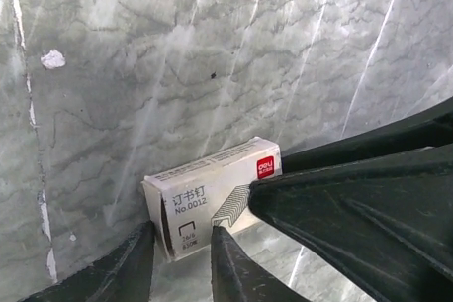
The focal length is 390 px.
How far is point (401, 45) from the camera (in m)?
0.200
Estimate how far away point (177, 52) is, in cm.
14.1
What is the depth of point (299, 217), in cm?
14.5
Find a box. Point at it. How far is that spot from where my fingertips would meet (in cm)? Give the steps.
Where the fingertips would meet: at (182, 232), depth: about 14.9 cm
Box: at (202, 194), depth: about 14.6 cm
Ahead = object depth - fingertip depth = 14.6 - 14.9 = -0.3 cm
Right of the fingertips: about 0.8 cm
Down from the fingertips: about -1.5 cm
Distance = sqrt(ahead^2 + right^2 + down^2) = sqrt((-0.3)^2 + 0.8^2 + (-1.5)^2) = 1.7 cm
